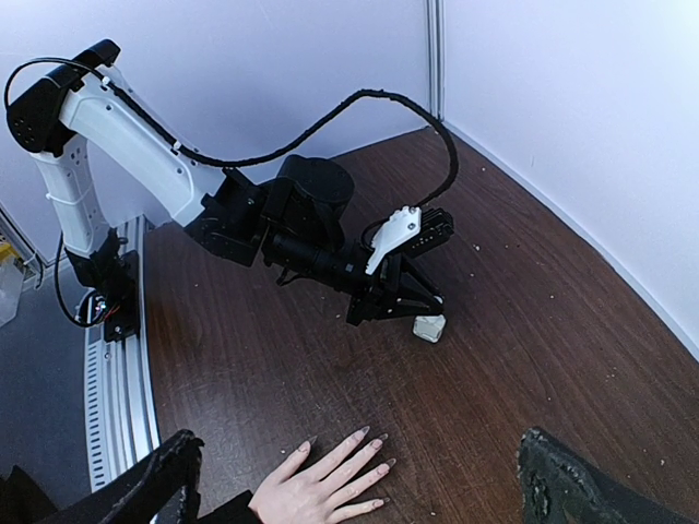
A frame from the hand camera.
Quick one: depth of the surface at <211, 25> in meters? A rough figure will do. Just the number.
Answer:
0.53
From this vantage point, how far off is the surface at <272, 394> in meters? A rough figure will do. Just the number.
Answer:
0.43
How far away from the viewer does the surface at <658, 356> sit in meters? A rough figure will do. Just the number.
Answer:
0.38
